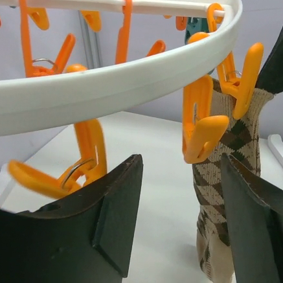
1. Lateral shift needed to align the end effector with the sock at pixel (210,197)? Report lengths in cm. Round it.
3 to the right
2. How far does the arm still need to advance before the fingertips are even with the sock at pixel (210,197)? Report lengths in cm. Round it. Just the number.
2
